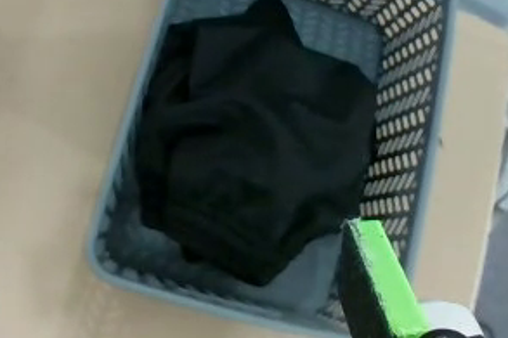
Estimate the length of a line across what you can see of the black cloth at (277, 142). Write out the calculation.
Actual size ≈ 16.0 cm
Edges: (143, 111), (368, 164)
Apparent size = √((368 − 143)² + (164 − 111)²) = 231 px
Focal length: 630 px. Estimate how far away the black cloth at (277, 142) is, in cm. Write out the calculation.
Depth = focal length × actual size / apparent size = 630 × 16.0 / 231 = 43.6 cm
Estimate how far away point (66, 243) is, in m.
0.502
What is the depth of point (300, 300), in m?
0.512
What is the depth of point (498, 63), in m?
0.604
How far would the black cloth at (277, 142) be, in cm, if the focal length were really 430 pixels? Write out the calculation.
Depth = focal length × actual size / apparent size = 430 × 16.0 / 231 = 29.8 cm
